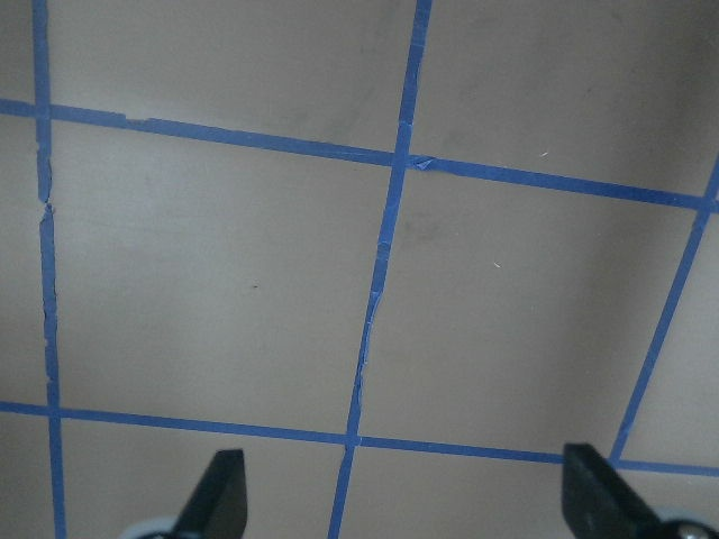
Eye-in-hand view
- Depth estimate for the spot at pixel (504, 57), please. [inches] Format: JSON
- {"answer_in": 13.8}
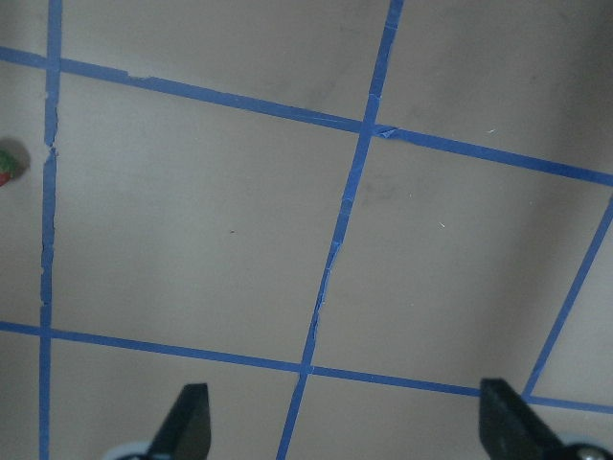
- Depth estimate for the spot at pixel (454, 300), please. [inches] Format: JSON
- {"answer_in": 16.5}
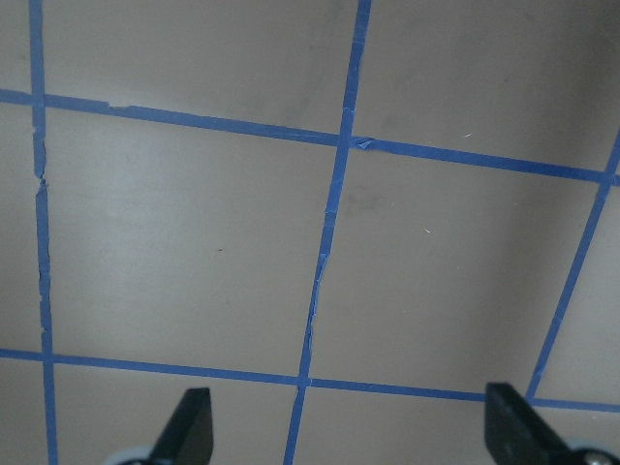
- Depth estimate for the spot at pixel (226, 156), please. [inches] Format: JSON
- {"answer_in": 14.6}
